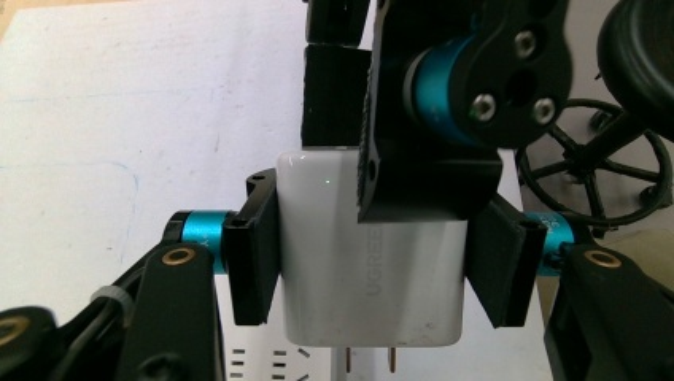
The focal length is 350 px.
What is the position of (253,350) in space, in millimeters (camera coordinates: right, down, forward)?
(-50, 95, 204)

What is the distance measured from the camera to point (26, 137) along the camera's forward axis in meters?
0.315

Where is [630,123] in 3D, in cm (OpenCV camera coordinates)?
(55.3, -12.8, 64.5)

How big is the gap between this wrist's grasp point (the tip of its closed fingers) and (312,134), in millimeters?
41

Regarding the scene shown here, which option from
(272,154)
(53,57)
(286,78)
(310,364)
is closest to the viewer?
(310,364)

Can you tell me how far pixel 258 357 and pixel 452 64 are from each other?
196 mm

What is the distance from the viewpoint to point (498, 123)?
2.41 inches

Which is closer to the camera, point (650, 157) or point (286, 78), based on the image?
point (286, 78)

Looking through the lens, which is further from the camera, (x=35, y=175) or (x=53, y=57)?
(x=53, y=57)

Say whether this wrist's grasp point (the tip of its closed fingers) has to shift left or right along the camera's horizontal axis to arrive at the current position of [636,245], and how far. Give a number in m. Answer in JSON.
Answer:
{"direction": "right", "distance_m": 0.286}

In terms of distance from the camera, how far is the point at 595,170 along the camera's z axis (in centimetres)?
88.2

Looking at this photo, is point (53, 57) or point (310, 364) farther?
point (53, 57)

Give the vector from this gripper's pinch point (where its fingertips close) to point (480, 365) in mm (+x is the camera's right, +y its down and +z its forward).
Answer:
(80, 102, 100)

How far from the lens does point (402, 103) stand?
0.252ft

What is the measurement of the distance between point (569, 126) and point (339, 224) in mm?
1054

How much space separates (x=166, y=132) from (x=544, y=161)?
0.911m

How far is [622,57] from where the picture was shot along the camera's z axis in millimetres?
499

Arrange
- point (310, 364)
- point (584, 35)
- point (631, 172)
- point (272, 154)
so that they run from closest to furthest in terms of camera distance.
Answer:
point (310, 364) → point (272, 154) → point (631, 172) → point (584, 35)

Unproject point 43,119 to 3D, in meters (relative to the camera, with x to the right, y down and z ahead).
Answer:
(-0.275, -0.066, 0.321)

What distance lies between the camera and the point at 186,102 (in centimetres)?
31.1

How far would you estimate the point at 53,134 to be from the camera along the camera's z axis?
1.029ft

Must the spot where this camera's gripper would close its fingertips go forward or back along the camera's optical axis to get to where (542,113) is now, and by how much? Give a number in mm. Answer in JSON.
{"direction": "back", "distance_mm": 54}

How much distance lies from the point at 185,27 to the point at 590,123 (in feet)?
3.289

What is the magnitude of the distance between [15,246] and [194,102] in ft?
0.606

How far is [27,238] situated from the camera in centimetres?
27.8

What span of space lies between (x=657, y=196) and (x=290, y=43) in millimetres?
922

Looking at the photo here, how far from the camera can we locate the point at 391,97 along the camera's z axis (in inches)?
3.00
